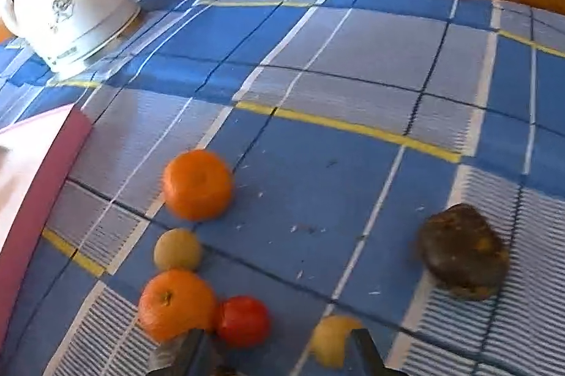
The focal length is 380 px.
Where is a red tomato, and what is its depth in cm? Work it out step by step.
Location: (242, 317)
Edges: (217, 321), (270, 321)
Size in the image = 270 - 217 = 53 px
True size ~ 2.4 cm
Distance from the camera = focal length * true size / size in the image = 380 * 2.4 / 53 = 17.2 cm
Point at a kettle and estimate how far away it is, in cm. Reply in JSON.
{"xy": [68, 2], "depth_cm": 31.9}
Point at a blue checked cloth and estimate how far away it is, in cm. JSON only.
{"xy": [357, 109], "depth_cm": 23.6}
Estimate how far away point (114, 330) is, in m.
0.199
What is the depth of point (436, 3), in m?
0.278
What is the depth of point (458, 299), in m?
0.165
